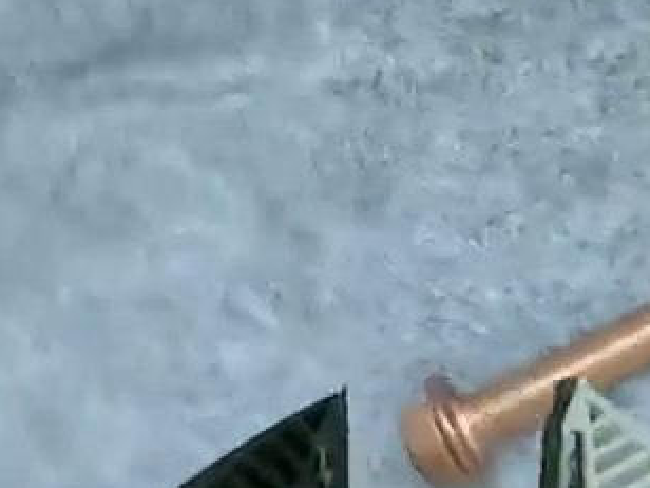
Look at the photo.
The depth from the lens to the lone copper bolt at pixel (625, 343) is 144 millimeters.
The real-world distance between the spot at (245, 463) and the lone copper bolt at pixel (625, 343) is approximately 65 millimeters.
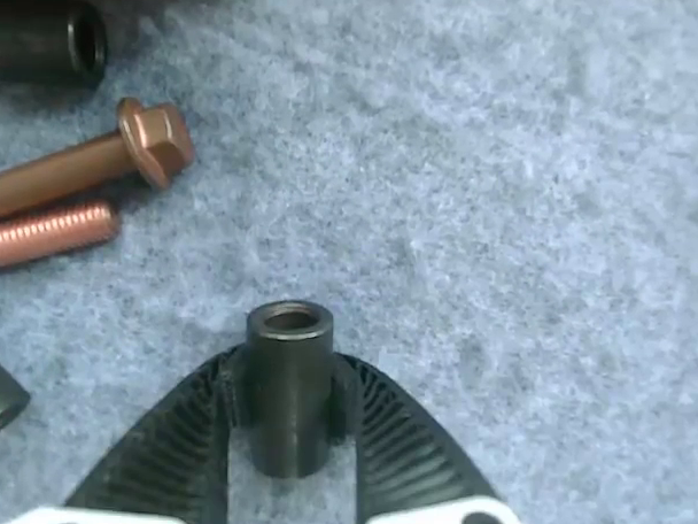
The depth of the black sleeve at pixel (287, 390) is 108 millimeters.
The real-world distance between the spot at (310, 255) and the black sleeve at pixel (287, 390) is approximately 38 millimeters.
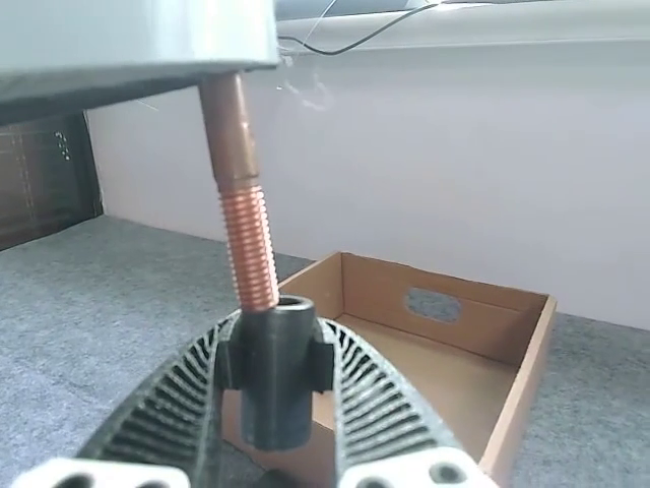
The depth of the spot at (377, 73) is 484 millimeters.
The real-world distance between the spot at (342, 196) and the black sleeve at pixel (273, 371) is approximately 453 millimeters.
